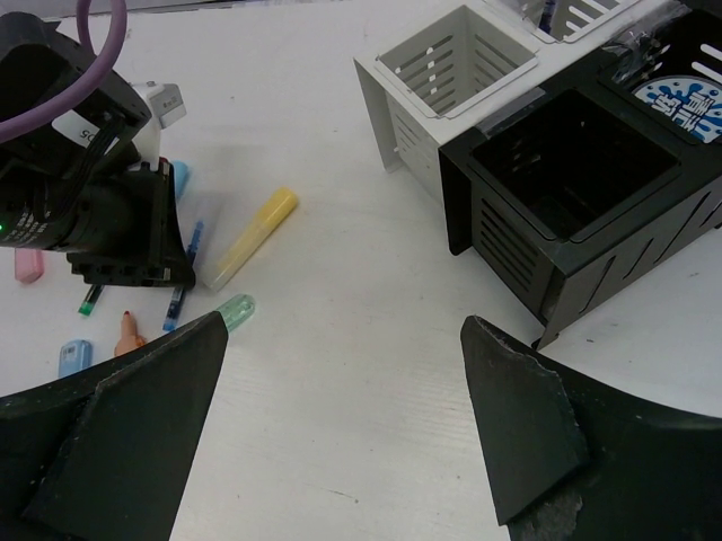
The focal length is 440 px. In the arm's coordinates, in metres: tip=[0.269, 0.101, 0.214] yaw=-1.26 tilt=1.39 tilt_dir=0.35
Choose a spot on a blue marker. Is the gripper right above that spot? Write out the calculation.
Blue marker: pixel (178, 293)
Going straight down, the gripper lands at: (418, 427)
Error right in the picture ≈ -0.214 m
Error up in the picture ≈ 0.125 m
Picture right, in the arm's axes = (cos(yaw), sin(yaw)) = (cos(-1.26), sin(-1.26)) = (0.306, -0.952)
Picture up, in the arm's axes = (-sin(yaw), cos(yaw)) = (0.952, 0.306)
Move = error right * picture right + error up * picture up = -0.214 * (0.306, -0.952) + 0.125 * (0.952, 0.306) = (0.054, 0.242) m
New position = tip + move = (0.269, 0.101) + (0.054, 0.242) = (0.323, 0.343) m
Length of the move = sqrt(0.054^2 + 0.242^2) = 0.248 m
Lined up (within 0.02 m)? 0.248 >= 0.02, so no
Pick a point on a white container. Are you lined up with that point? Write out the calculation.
White container: pixel (475, 56)
Going straight down, the gripper lands at: (418, 427)
Error right in the picture ≈ 0.072 m
Error up in the picture ≈ 0.248 m
Picture right, in the arm's axes = (cos(yaw), sin(yaw)) = (cos(-1.26), sin(-1.26)) = (0.306, -0.952)
Picture up, in the arm's axes = (-sin(yaw), cos(yaw)) = (0.952, 0.306)
Move = error right * picture right + error up * picture up = 0.072 * (0.306, -0.952) + 0.248 * (0.952, 0.306) = (0.258, 0.007) m
New position = tip + move = (0.269, 0.101) + (0.258, 0.007) = (0.527, 0.108) m
Length of the move = sqrt(0.258^2 + 0.007^2) = 0.258 m
Lined up (within 0.02 m)? 0.258 >= 0.02, so no
